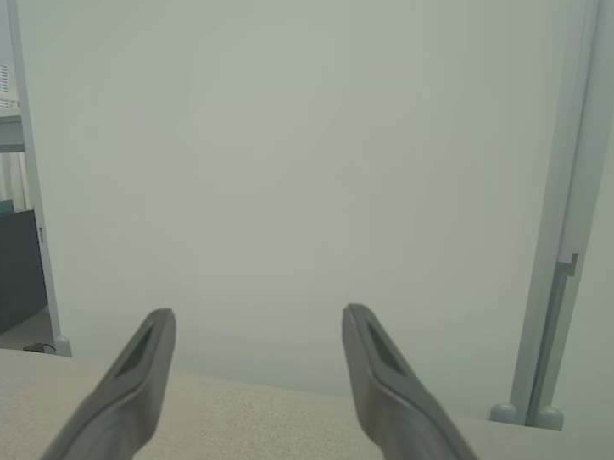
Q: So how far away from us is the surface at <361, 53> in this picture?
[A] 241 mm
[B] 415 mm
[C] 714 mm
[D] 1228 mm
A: [C] 714 mm
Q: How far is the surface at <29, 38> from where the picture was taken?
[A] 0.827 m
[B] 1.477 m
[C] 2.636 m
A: [A] 0.827 m
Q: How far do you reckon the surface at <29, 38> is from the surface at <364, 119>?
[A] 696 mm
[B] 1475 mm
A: [A] 696 mm
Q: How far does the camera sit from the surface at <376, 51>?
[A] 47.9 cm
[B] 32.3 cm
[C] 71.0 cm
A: [C] 71.0 cm
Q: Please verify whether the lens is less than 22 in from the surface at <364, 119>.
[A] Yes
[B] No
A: [B] No
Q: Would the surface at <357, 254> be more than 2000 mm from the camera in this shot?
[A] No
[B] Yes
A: [A] No
